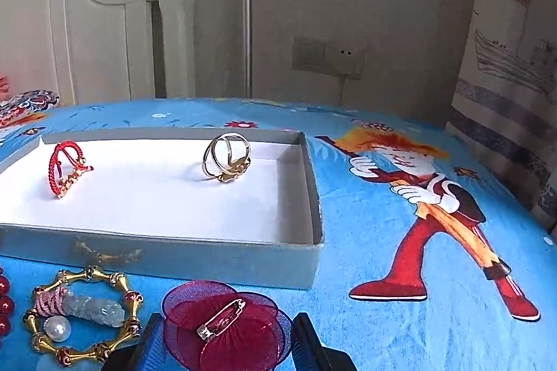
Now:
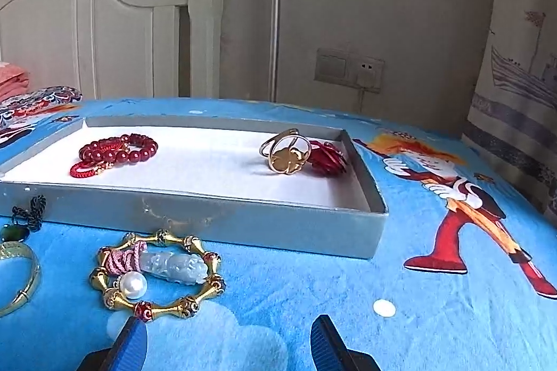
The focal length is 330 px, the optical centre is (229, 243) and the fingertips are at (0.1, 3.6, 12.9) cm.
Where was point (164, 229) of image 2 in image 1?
[93, 265]
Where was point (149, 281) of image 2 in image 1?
[73, 323]
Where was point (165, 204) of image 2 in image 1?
[90, 243]
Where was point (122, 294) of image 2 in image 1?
[48, 337]
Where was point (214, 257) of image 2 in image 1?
[135, 298]
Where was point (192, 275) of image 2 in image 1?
[107, 321]
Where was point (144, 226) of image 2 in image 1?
[77, 260]
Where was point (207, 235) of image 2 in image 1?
[136, 269]
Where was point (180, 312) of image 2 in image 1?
[96, 359]
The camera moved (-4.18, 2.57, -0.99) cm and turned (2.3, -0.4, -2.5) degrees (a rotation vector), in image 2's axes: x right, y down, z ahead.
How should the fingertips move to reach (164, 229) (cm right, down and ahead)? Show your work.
Same point in image 1: (93, 265)
Lens distortion: too large to triangulate
Depth by eye ≈ 19.9 cm
Right of the camera = (x - centre x) · depth / focal length = (164 - 229) · 19.9 / 330 = -3.9 cm
Down from the camera = (y - centre y) · depth / focal length = (229 - 243) · 19.9 / 330 = -0.8 cm
Offset = (right, down, depth) - fingertips = (-3.9, -0.8, 19.9) - (0.1, 3.6, 12.9) = (-4.0, -4.4, 7.0) cm
Would closing now pinch that exact spot? no
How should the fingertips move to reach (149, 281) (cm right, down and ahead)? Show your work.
Same point in image 1: (73, 323)
Lens distortion: too large to triangulate
Depth by eye ≈ 17.3 cm
Right of the camera = (x - centre x) · depth / focal length = (149 - 229) · 17.3 / 330 = -4.2 cm
Down from the camera = (y - centre y) · depth / focal length = (281 - 243) · 17.3 / 330 = 2.0 cm
Offset = (right, down, depth) - fingertips = (-4.2, 2.0, 17.3) - (0.1, 3.6, 12.9) = (-4.3, -1.6, 4.4) cm
Would closing now pinch that exact spot? no
